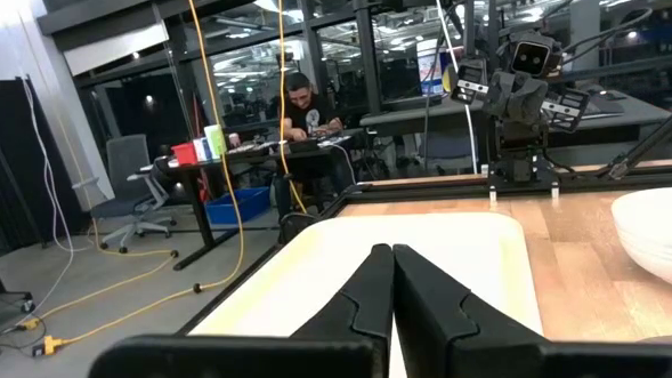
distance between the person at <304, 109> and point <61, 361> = 197.7 cm
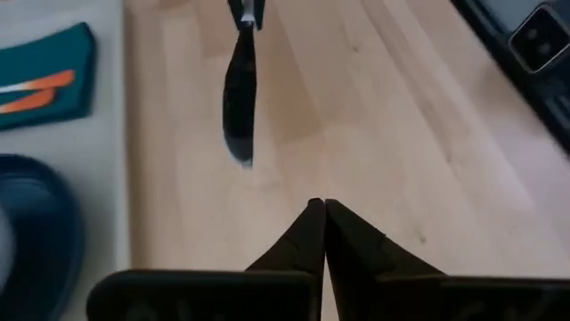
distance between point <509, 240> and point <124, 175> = 31.6 cm
